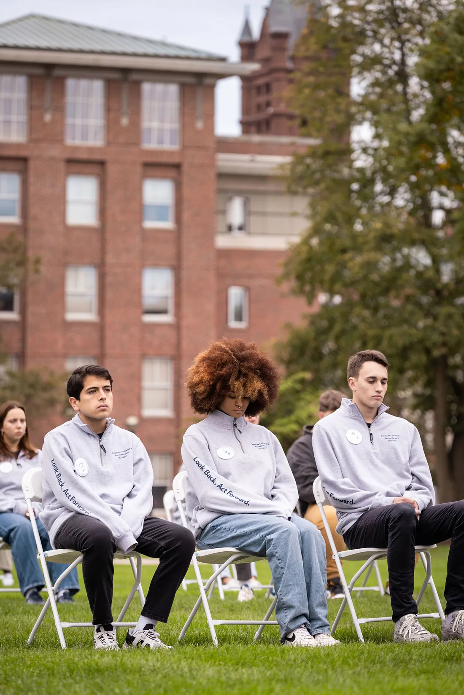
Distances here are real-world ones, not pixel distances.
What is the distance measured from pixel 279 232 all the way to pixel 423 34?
57.0 feet

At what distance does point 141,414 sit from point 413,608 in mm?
32895

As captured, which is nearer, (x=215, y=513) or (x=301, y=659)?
(x=301, y=659)

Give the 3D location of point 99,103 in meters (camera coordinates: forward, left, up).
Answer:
(38.66, 4.98, 9.22)

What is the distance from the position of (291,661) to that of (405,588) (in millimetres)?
1125

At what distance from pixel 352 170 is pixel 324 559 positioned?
71.5 feet

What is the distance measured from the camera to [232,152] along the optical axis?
4197 cm

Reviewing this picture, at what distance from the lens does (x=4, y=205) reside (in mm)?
38562

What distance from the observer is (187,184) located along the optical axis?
3928 cm

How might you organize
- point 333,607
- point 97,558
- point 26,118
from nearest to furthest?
point 97,558
point 333,607
point 26,118

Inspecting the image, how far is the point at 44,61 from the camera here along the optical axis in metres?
37.6

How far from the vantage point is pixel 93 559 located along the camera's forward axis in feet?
19.4

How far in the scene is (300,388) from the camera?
30.2 meters

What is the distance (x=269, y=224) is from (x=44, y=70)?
1080 cm

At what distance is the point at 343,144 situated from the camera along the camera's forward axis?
2744 centimetres

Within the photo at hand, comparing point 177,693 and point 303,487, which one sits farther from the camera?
point 303,487

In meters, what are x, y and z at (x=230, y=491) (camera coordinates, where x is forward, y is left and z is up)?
(6.37, 0.01, -0.90)

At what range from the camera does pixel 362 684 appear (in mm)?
4742

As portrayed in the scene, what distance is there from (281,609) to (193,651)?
1.82ft

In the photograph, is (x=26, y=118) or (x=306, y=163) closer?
(x=306, y=163)

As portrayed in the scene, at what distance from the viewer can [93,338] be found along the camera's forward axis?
38.8m

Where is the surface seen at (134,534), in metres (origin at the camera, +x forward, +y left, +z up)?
(6.21, 0.59, -1.13)

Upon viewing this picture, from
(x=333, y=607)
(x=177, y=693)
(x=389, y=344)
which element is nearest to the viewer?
(x=177, y=693)
